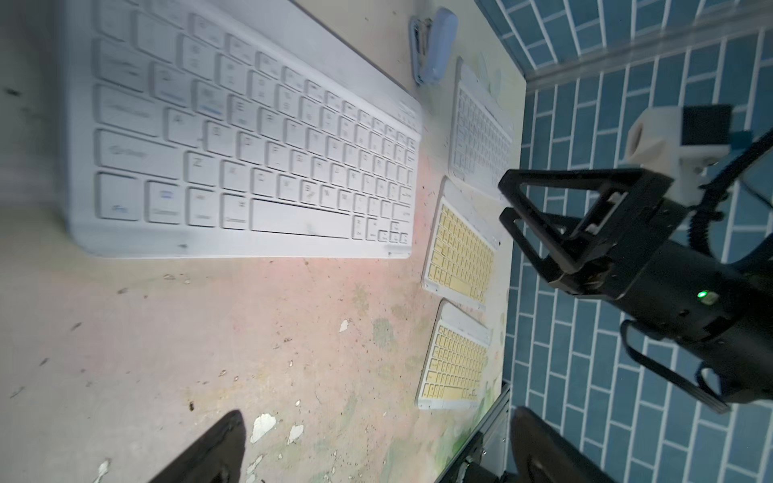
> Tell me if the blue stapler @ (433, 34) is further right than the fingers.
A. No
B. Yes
B. Yes
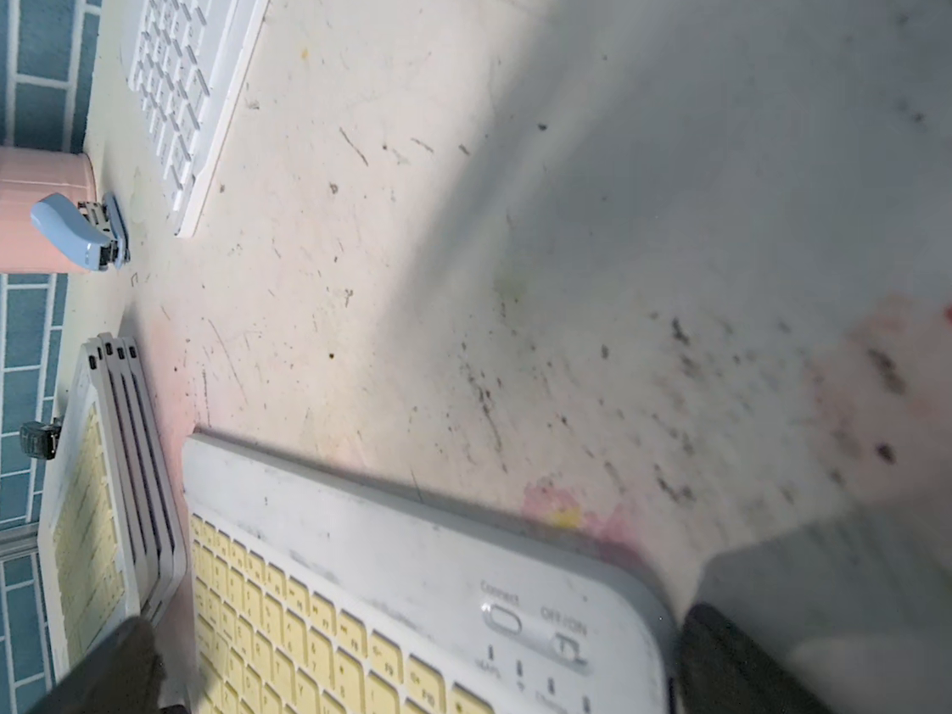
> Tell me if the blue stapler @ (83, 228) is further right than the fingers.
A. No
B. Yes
A. No
